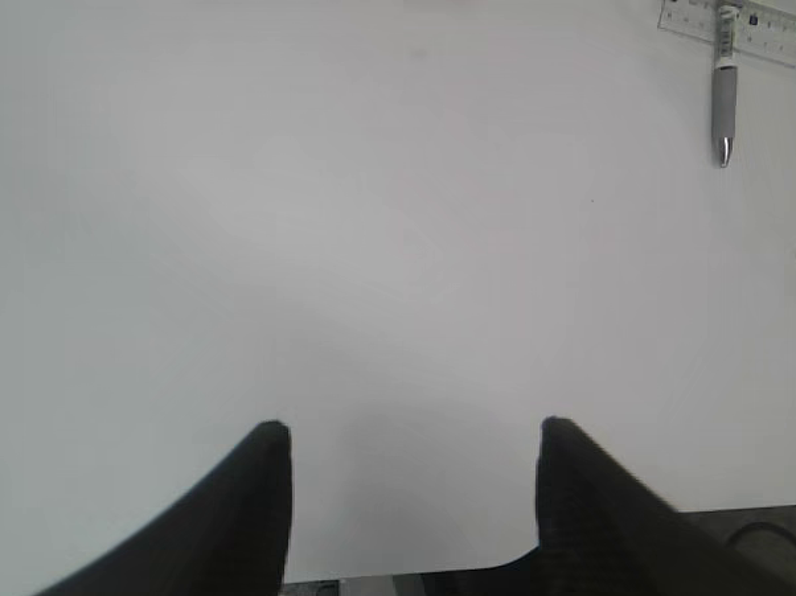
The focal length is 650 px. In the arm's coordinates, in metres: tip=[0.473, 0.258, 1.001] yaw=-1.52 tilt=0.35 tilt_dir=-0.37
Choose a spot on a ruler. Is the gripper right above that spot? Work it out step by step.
Ruler: at (775, 36)
Where the gripper would land: (345, 333)
Offset right in the image ≈ 0.247 m
Offset up in the image ≈ 0.170 m
Image right, in the arm's axes = (cos(yaw), sin(yaw)) = (cos(-1.52), sin(-1.52)) = (0.051, -0.999)
Image up, in the arm's axes = (-sin(yaw), cos(yaw)) = (0.999, 0.051)
Move = offset right · image right + offset up · image up = 0.247 · (0.051, -0.999) + 0.170 · (0.999, 0.051) = (0.182, -0.238) m
New position = tip + move = (0.473, 0.258) + (0.182, -0.238) = (0.655, 0.020) m
Distance to move = √(0.182² + (-0.238)²) = 0.300 m
Lined up (within 0.02 m)? 0.300 ≥ 0.02, so no
